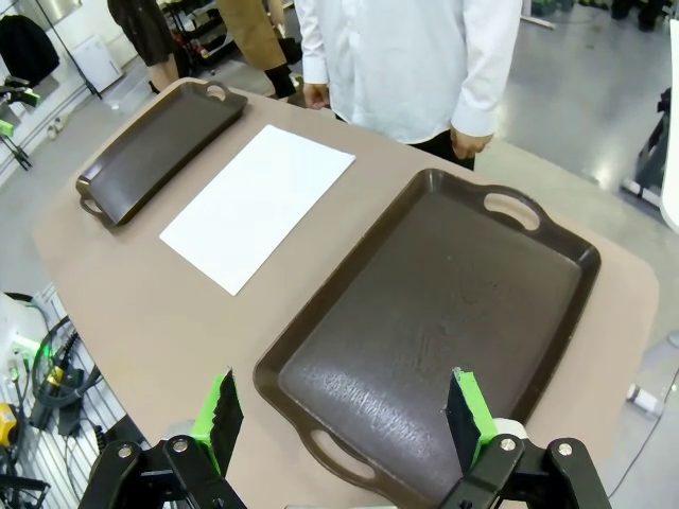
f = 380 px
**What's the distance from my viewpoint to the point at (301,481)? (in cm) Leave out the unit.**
38.1

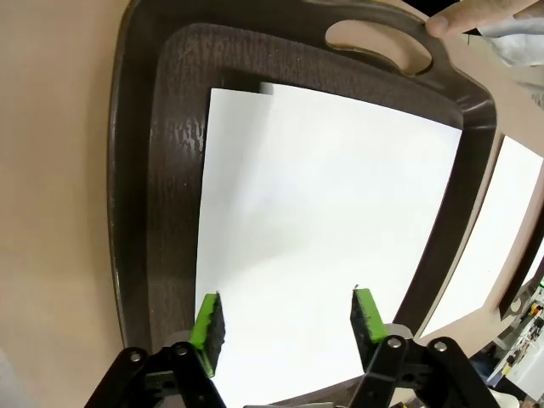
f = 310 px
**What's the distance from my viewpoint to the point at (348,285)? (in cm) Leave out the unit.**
24.9

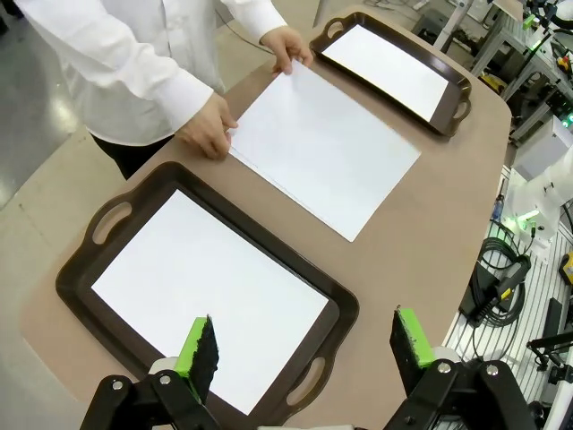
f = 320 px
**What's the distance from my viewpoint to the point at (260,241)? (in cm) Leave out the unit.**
49.5

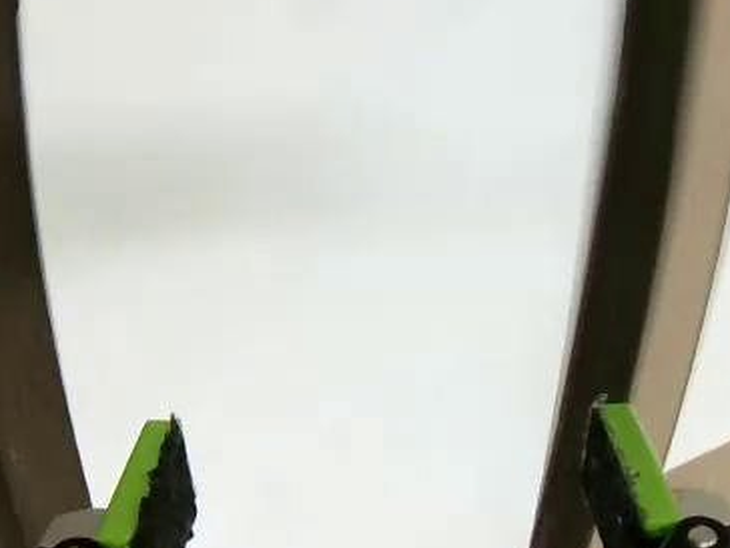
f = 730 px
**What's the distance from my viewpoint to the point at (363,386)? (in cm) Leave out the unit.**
29.1

